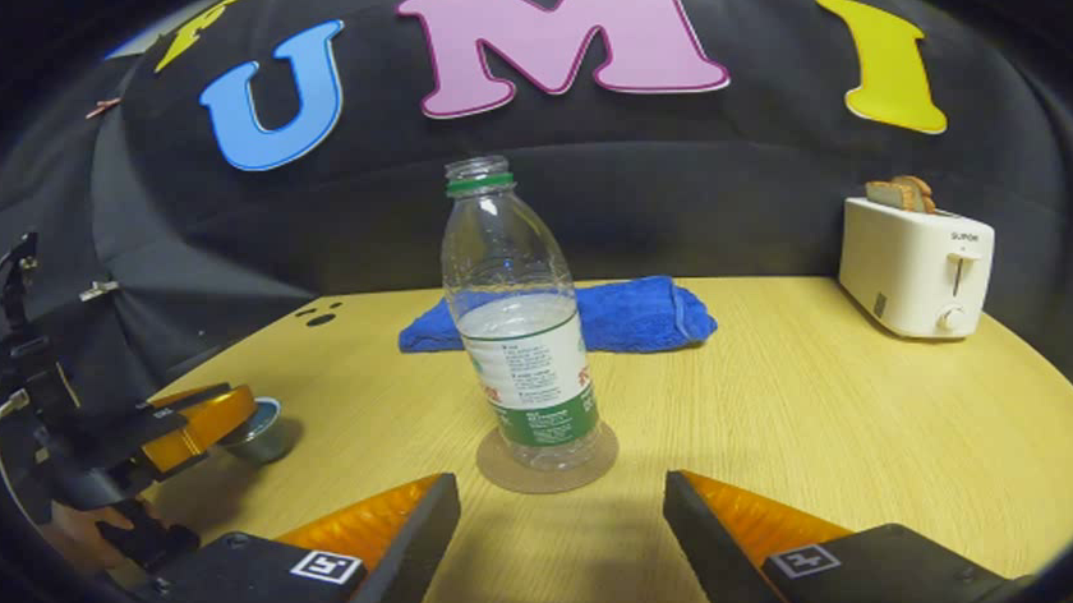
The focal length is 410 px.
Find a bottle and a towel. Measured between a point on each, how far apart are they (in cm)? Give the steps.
Bottle: pixel (519, 337), depth ≈ 19.9 cm
Towel: pixel (632, 314), depth ≈ 44.4 cm
Gap across the image ≈ 10.6 cm
Depth gap = 44.4 - 19.9 = 24.5 cm
Distance = √(gap across the image² + depth gap²) = √(10.6² + 24.5²) = 26.7 cm
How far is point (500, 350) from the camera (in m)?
0.204
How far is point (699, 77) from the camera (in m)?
0.365
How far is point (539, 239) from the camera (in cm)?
19.1
